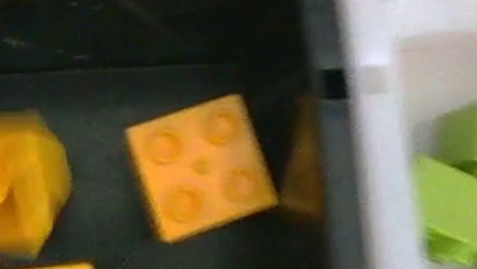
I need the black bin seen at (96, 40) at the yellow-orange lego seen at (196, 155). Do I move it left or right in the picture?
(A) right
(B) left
A
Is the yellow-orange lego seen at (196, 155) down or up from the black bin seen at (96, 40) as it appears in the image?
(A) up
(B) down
B
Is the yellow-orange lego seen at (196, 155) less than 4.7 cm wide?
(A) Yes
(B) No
A
